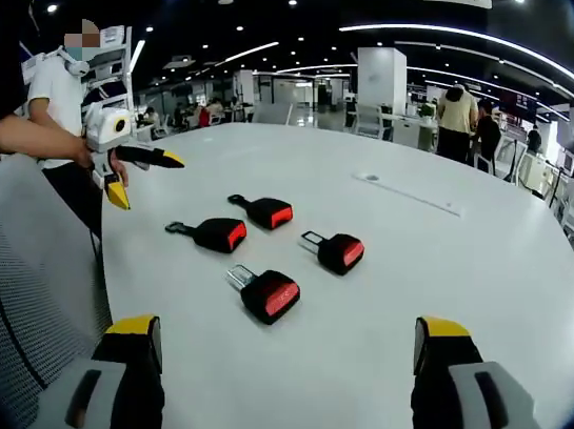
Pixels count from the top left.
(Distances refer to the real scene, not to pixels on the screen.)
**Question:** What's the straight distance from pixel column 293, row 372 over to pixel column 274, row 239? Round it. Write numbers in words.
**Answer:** Twenty-one centimetres.

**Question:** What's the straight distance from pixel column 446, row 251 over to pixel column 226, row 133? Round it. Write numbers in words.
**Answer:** One hundred twenty-eight centimetres.

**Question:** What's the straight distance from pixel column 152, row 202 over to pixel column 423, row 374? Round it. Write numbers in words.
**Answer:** Fifty-seven centimetres.

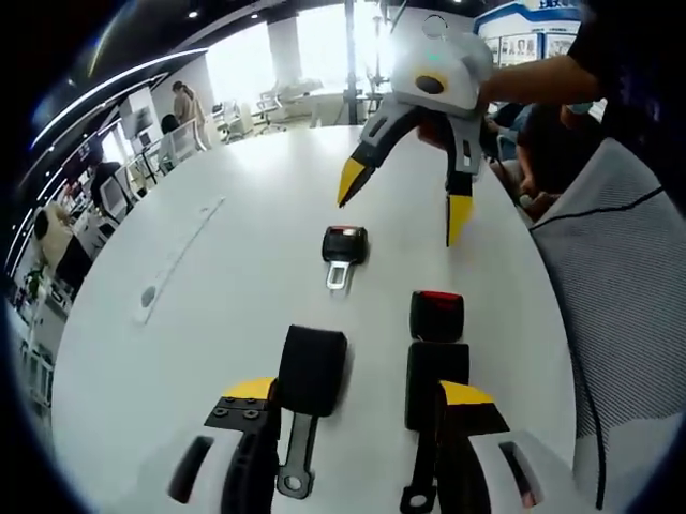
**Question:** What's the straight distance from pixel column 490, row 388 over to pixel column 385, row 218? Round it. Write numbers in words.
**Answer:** Twenty-four centimetres.

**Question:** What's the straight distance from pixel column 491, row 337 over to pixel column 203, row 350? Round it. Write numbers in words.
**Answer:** Thirty centimetres.

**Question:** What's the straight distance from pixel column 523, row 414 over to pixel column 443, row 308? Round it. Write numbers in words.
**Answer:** Fourteen centimetres.

